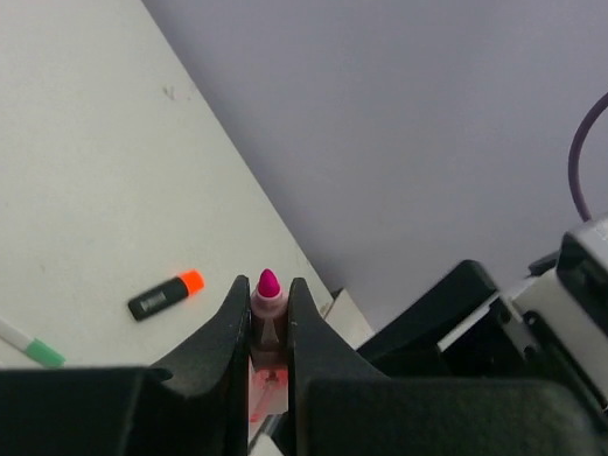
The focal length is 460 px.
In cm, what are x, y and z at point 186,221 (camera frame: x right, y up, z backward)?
(-15.5, 0.9, -59.5)

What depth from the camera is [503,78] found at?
68.8 centimetres

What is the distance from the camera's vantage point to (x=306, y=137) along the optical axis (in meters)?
0.810

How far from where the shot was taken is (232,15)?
79.2 cm

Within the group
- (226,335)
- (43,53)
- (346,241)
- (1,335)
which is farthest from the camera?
(346,241)

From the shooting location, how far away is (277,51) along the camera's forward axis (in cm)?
78.5

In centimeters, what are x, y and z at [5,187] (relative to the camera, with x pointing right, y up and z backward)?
(-27.0, 3.7, -40.3)

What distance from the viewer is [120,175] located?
1.758 feet

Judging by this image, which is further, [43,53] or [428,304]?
[43,53]

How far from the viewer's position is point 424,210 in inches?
30.71

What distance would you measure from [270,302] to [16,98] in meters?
0.471

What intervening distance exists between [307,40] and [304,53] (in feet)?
0.069

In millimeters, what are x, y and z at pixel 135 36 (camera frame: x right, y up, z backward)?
(-268, 305, -720)

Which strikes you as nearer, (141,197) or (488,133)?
(141,197)

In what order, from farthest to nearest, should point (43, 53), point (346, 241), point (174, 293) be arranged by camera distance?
point (346, 241) → point (43, 53) → point (174, 293)

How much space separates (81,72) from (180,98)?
18.9cm

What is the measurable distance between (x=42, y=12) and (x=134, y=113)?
0.160 m

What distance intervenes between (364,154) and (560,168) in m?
0.302

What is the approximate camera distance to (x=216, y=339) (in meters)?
0.097

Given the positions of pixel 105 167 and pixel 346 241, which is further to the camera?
pixel 346 241

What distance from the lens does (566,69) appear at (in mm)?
657

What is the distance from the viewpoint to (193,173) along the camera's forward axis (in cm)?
66.3

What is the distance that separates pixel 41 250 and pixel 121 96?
0.292m
